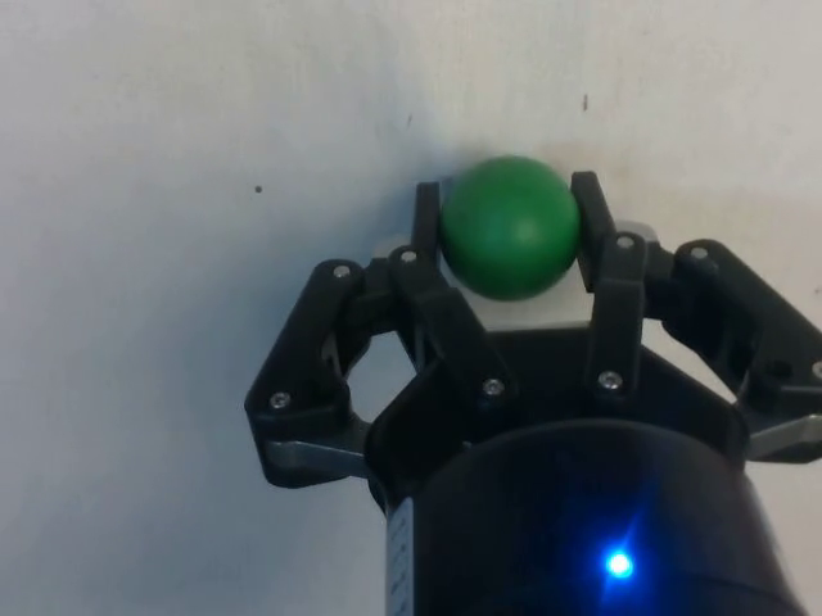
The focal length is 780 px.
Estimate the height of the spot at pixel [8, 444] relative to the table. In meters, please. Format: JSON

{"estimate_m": 0.00}

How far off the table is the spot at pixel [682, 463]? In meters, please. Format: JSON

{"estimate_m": 0.16}

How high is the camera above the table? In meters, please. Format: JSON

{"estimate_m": 0.24}

